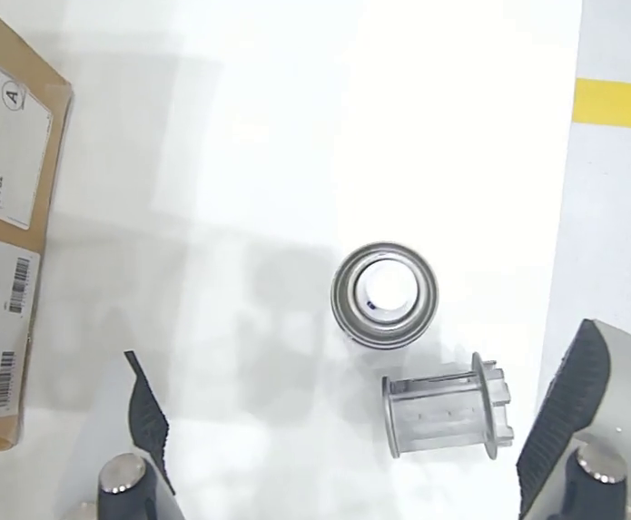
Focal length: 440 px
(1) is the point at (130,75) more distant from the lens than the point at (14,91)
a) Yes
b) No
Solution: a
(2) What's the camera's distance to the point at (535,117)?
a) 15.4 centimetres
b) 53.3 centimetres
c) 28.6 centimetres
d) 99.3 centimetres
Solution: c
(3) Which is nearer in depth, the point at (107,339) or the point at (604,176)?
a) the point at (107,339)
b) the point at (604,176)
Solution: a
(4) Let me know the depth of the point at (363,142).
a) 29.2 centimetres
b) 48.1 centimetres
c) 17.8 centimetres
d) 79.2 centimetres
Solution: a
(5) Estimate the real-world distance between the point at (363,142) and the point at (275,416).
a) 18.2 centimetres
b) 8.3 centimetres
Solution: a
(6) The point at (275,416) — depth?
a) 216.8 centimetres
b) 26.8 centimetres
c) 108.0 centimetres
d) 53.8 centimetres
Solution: b
